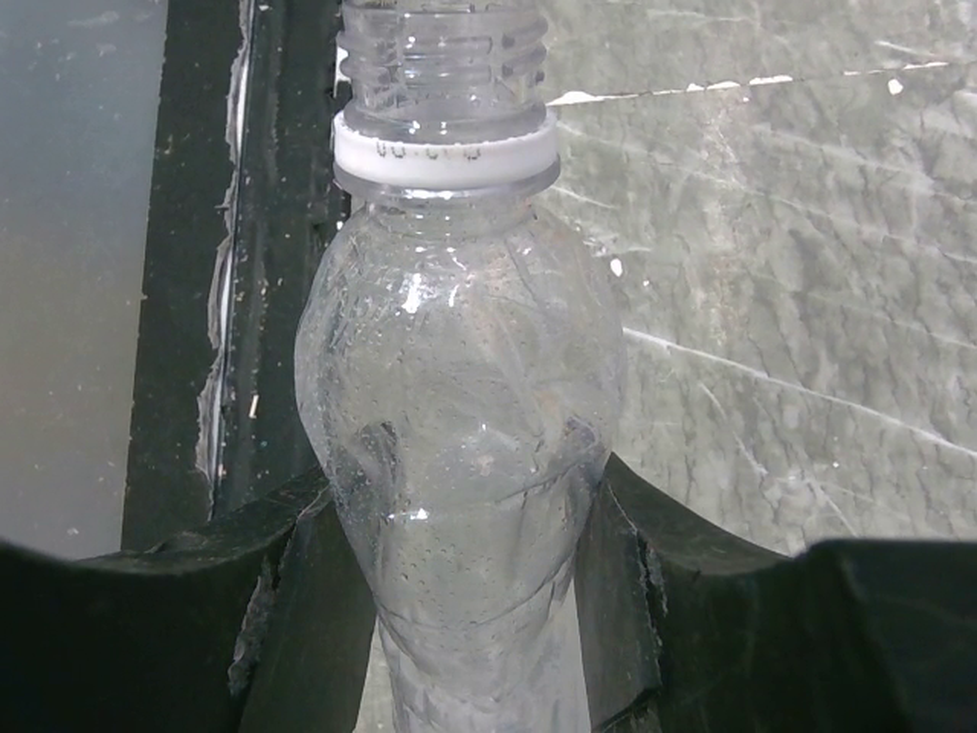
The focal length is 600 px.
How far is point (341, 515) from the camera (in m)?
0.097
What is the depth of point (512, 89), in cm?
7.2
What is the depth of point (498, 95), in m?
0.072
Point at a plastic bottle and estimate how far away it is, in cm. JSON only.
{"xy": [460, 347], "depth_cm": 8.3}
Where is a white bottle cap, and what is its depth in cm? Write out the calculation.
Pixel: (460, 167)
Edges: (335, 151), (557, 151)
Apparent span = 557 - 335 = 222 px
Actual span ≈ 3.0 cm
Distance = focal length * actual span / apparent span = 600 * 3.0 / 222 = 8.1 cm
